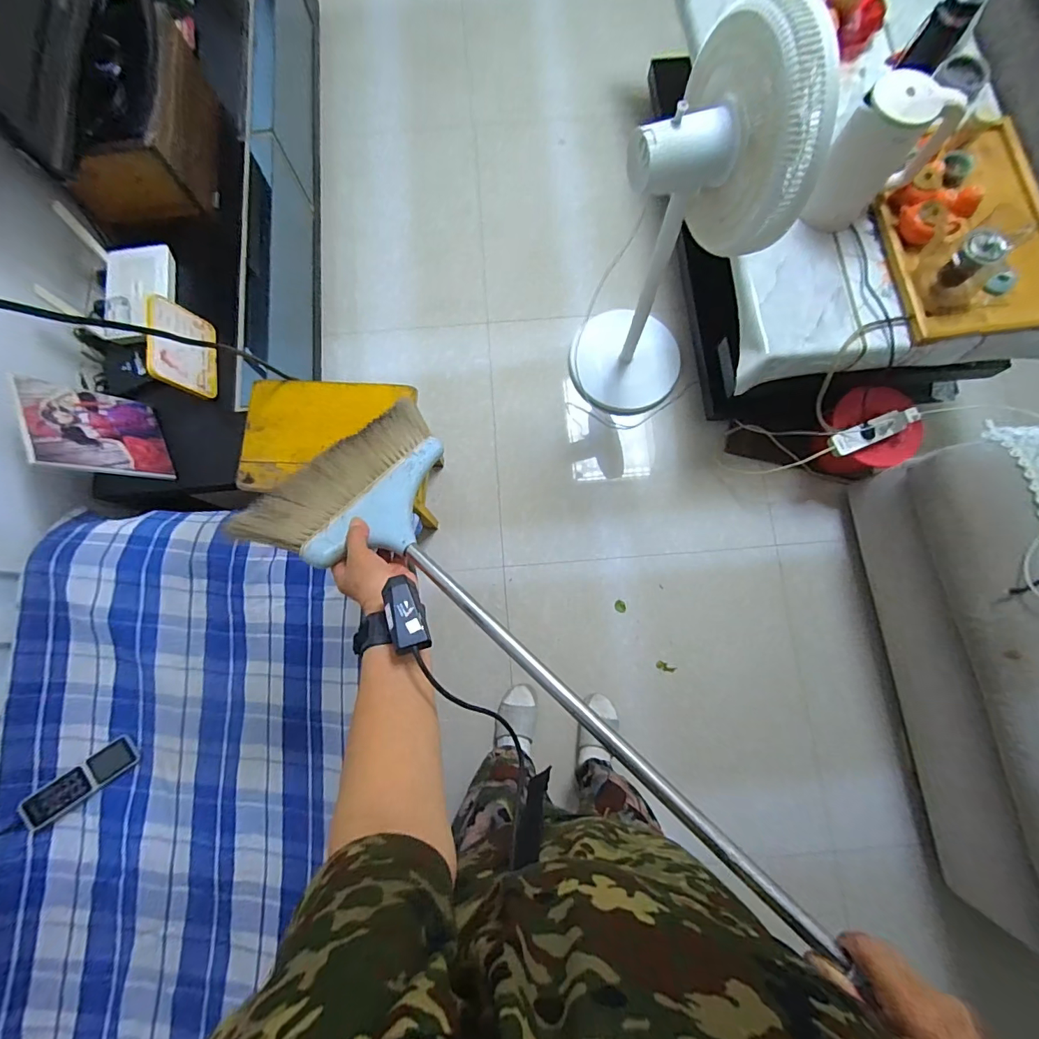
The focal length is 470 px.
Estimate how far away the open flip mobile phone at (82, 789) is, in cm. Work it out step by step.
Edge pixels: (21, 822), (135, 748)
Real size across the line of sight ~ 25.5 cm
Apparent size = sqrt((135 - 21)**2 + (822 - 748)**2) = 136 px
Distance = focal length * real size / apparent size = 470 * 25.5 / 136 = 88.1 cm
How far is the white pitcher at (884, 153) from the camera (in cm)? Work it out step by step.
Edge pixels: (932, 77), (817, 230)
Real size across the line of sight ~ 39.4 cm
Apparent size = sqrt((932 - 817)**2 + (230 - 77)**2) = 191 px
Distance = focal length * real size / apparent size = 470 * 39.4 / 191 = 97.0 cm
